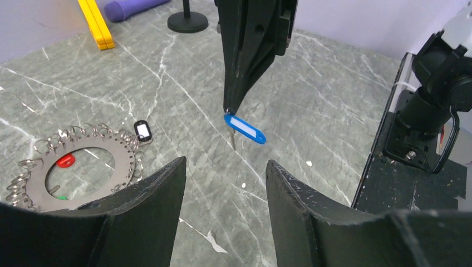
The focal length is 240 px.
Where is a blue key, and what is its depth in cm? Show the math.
Location: (245, 129)
Opposite edges: (223, 115), (265, 141)
Size in pixels = √((265 - 223)² + (141 - 115)²) = 49 px
Actual size ≈ 4.7 cm
Distance from the camera = focal length × actual size / size in pixels = 240 × 4.7 / 49 = 23.0 cm
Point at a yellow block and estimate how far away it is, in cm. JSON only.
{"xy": [96, 22], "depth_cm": 52.9}
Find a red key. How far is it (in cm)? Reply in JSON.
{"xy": [65, 161], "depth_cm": 33.9}
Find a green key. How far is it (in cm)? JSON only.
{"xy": [61, 197], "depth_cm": 30.4}
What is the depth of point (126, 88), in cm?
45.9
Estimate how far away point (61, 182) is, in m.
0.32
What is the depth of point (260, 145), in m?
0.38
